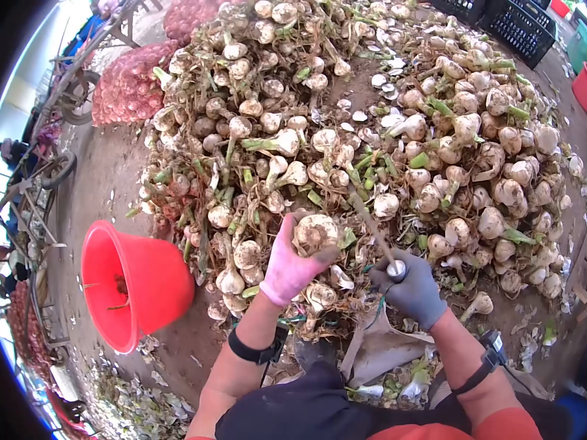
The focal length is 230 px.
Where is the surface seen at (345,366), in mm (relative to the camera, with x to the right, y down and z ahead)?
(102, 315, 400)

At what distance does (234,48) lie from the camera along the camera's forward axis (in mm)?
386

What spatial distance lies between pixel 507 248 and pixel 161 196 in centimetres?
85.7

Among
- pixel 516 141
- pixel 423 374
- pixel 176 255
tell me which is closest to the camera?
pixel 516 141

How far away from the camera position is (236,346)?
271 millimetres

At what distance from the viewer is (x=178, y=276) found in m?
0.515

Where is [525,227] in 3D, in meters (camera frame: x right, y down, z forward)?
(0.515, 0.020, 0.299)

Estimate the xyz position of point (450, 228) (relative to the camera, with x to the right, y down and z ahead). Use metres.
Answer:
(0.297, 0.018, 0.354)

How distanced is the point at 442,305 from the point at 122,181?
109.7cm

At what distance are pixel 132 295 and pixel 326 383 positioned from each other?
0.383 meters

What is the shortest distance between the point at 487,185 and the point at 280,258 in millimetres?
445

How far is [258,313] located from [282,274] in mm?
66

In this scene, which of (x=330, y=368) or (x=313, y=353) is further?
(x=313, y=353)

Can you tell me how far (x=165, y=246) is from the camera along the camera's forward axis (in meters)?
0.539

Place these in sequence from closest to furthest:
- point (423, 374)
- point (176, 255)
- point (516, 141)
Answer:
point (516, 141) < point (423, 374) < point (176, 255)

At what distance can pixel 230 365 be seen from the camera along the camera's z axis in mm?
265

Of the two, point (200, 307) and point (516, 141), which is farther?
point (200, 307)

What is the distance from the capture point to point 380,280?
11.73 inches

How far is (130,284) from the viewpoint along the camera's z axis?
12.85 inches

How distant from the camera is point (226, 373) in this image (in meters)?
0.263

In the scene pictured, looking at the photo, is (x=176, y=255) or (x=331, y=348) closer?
(x=331, y=348)

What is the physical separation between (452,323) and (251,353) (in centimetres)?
27.8

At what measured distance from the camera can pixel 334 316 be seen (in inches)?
17.76
